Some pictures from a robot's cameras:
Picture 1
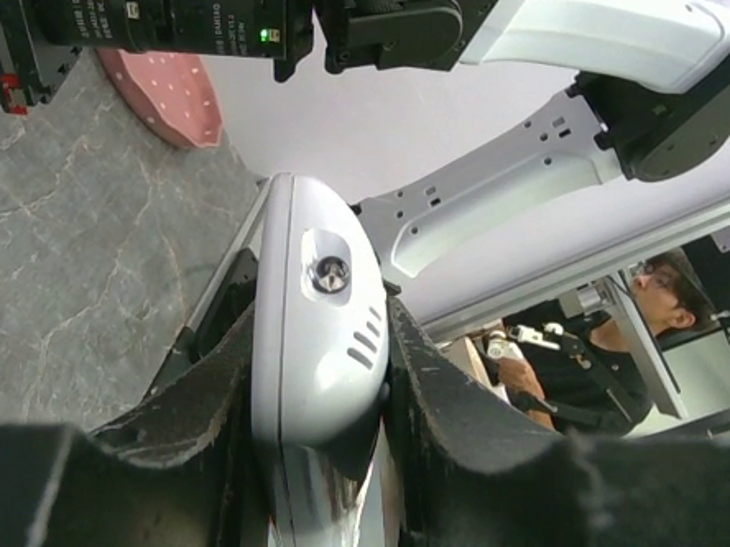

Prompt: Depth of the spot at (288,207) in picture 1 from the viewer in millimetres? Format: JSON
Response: {"answer_mm": 95}

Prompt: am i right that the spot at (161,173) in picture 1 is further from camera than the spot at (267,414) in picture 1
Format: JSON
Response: {"answer": true}

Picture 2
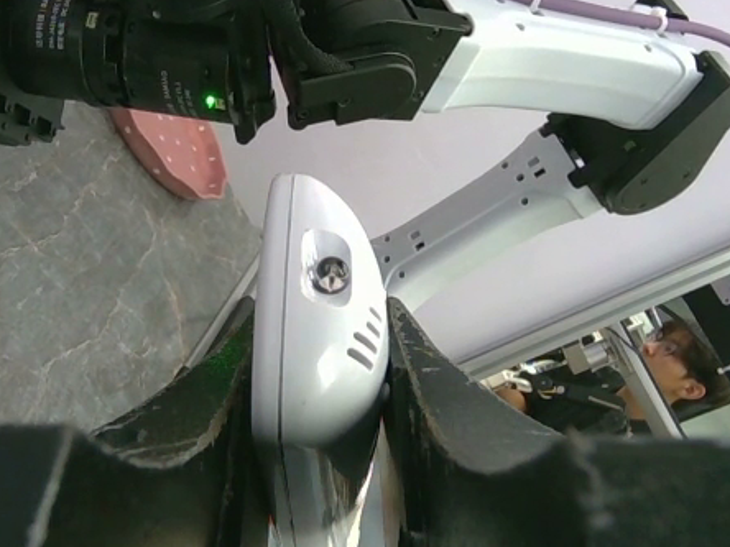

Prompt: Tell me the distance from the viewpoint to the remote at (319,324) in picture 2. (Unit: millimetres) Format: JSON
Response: {"answer_mm": 88}

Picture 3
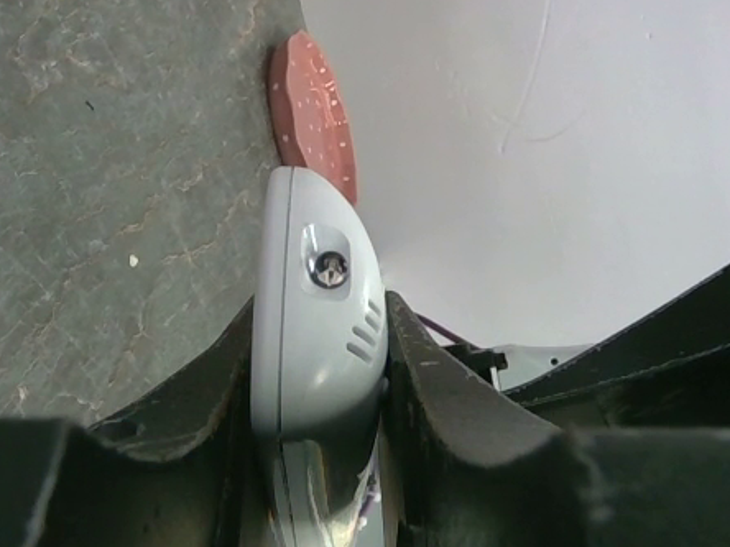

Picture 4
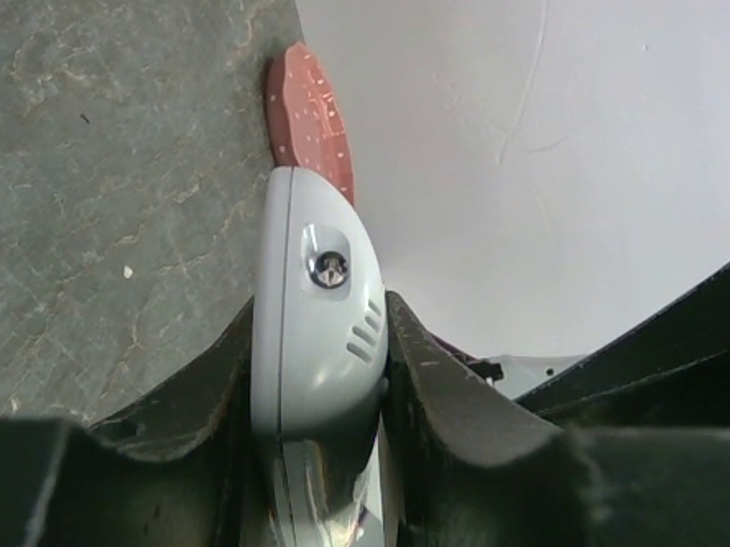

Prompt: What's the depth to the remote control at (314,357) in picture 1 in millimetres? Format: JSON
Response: {"answer_mm": 85}

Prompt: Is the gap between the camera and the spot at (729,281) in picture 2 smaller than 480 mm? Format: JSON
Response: {"answer": false}

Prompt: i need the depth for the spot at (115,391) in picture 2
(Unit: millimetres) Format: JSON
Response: {"answer_mm": 420}

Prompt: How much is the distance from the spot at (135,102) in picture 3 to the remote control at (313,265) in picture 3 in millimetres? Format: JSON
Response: {"answer_mm": 301}

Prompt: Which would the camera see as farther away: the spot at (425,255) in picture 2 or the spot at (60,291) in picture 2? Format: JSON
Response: {"answer": "spot at (425,255) in picture 2"}

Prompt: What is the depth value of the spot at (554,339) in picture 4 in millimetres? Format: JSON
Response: {"answer_mm": 826}

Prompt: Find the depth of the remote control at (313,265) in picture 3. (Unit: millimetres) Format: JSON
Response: {"answer_mm": 89}

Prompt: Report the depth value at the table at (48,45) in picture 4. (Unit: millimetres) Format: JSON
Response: {"answer_mm": 292}

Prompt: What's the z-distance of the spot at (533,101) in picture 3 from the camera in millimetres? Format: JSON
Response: {"answer_mm": 741}

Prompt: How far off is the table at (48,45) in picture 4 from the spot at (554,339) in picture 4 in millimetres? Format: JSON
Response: {"answer_mm": 687}

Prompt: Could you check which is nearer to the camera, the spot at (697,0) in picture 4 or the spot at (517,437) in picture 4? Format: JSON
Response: {"answer": "spot at (517,437) in picture 4"}

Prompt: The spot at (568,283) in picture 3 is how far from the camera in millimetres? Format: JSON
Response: {"answer_mm": 804}

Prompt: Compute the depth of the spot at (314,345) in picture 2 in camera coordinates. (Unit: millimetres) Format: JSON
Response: {"answer_mm": 87}

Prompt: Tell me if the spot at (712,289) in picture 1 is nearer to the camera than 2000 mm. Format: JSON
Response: {"answer": true}

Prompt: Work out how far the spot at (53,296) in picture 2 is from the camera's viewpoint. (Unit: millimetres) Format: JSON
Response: {"answer_mm": 399}

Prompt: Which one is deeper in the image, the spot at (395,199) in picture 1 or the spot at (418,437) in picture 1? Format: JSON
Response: {"answer": "spot at (395,199) in picture 1"}

